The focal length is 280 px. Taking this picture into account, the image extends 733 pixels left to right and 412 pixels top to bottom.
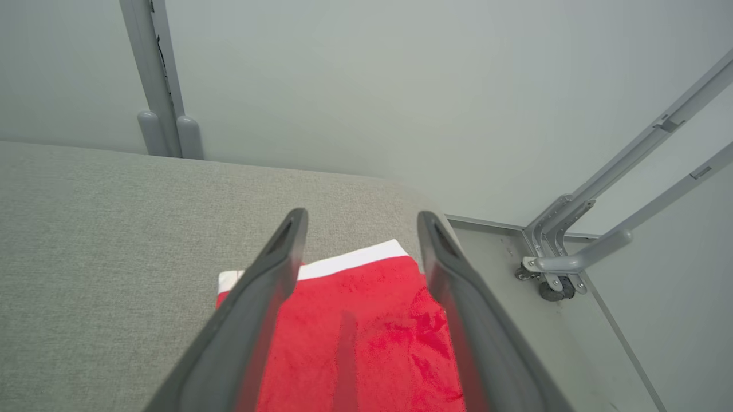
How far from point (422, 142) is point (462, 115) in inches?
4.09

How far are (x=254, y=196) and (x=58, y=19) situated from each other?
455mm

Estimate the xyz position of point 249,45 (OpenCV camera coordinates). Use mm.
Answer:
(-195, -264, 470)

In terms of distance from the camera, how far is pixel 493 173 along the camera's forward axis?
74.7cm

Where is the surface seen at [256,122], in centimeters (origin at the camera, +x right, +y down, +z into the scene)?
(-22.4, -16.3, 57.8)

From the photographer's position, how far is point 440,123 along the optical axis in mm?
620

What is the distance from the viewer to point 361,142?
63.9 centimetres

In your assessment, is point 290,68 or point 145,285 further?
point 290,68

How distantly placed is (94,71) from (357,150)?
0.499 m

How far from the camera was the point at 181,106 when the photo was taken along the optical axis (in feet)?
1.751

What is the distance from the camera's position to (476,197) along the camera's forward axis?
804mm

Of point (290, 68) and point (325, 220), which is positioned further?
point (290, 68)

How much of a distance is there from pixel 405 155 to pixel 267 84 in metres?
0.339

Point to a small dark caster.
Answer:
(551,293)

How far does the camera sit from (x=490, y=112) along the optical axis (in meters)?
0.609

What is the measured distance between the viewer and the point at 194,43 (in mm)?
457

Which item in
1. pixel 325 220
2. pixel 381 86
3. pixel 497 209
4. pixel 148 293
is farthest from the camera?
pixel 497 209

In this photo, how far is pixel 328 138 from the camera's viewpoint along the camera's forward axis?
0.624 meters
